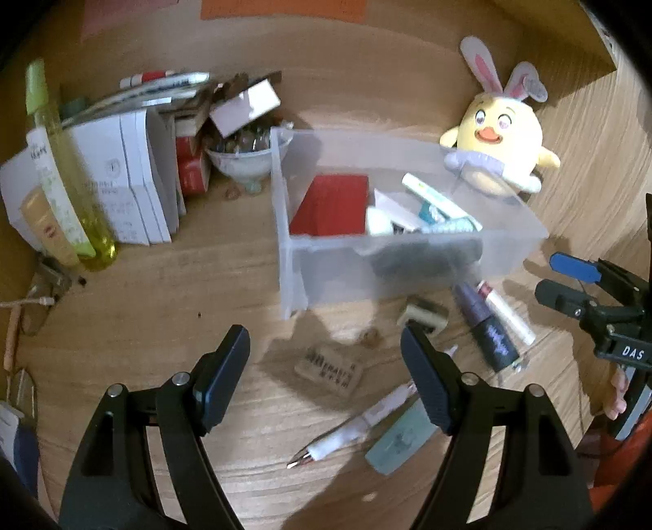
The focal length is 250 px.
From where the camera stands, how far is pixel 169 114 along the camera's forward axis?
0.161m

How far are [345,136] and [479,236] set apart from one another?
6.46 inches

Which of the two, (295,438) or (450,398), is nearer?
(450,398)

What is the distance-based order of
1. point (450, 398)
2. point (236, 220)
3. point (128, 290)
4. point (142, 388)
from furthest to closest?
point (236, 220) → point (128, 290) → point (142, 388) → point (450, 398)

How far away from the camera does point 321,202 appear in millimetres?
207

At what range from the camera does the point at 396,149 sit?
0.843 feet

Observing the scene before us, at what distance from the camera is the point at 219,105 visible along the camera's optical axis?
0.678ft

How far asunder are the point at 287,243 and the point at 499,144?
13.82 inches

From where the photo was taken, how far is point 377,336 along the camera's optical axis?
0.581 ft

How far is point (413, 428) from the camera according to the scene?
121mm

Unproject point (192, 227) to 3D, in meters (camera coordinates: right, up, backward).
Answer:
(-0.136, 0.037, -0.229)

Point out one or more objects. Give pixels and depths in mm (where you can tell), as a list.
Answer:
- yellow-green bottle [69, 171]
- clear plastic bin [408, 261]
- white pen [355, 426]: 125 mm
- pale green card [401, 438]: 117 mm
- small wooden stamp block [328, 369]: 147 mm
- red box [330, 204]: 204 mm

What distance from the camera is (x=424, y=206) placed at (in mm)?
259

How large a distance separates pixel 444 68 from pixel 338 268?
0.391m

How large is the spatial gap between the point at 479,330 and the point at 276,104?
292 millimetres

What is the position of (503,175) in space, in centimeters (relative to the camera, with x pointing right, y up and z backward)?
(24.8, 12.2, -26.9)

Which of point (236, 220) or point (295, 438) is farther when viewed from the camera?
point (236, 220)

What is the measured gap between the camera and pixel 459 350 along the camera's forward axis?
173 millimetres
